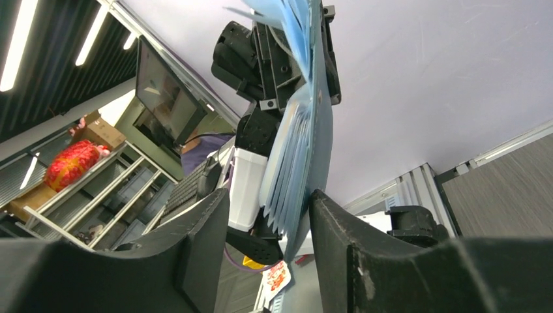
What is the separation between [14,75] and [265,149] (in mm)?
3339

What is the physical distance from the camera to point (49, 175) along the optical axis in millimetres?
3167

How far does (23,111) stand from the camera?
325.5 cm

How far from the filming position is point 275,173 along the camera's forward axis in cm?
13.3

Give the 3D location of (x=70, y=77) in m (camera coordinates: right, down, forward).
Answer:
(-2.537, -1.035, 3.488)

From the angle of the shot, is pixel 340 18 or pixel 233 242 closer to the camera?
pixel 233 242

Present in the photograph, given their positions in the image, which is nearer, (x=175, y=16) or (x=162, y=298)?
(x=162, y=298)

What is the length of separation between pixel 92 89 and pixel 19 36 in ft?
6.526

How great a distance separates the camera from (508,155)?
22.12 inches

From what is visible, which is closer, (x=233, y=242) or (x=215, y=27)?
(x=233, y=242)

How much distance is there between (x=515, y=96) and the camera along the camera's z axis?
593 millimetres

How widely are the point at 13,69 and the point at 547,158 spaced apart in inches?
140.31

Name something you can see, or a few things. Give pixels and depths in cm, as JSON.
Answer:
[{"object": "fanned pockets", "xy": [297, 156], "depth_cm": 13.3}]

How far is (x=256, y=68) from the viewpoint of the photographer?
341 mm

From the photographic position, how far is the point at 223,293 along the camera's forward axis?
9.034ft

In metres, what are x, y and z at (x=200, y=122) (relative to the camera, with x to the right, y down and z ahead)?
(-0.168, -0.087, 0.653)

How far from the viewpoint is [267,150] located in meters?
0.390

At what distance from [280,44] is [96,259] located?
0.240 m
